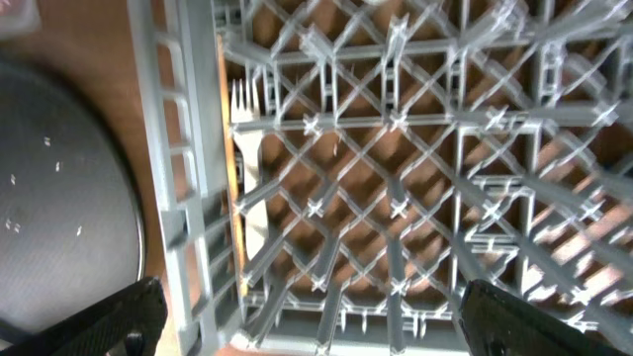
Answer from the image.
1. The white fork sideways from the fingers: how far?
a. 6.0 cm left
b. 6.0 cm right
a
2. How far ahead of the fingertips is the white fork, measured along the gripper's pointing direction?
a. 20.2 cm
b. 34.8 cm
a
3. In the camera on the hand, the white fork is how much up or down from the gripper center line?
0.7 cm up
